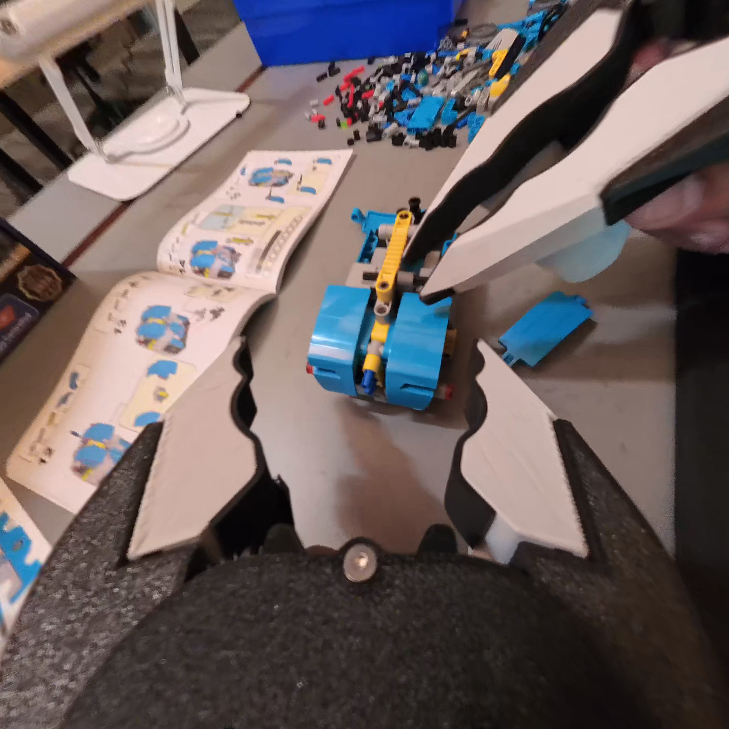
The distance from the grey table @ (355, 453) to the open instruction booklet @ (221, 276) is 188 mm.
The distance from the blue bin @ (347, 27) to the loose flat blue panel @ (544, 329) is 475 mm.
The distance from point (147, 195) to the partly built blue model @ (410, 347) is 389 mm.
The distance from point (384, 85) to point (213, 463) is 453 mm.
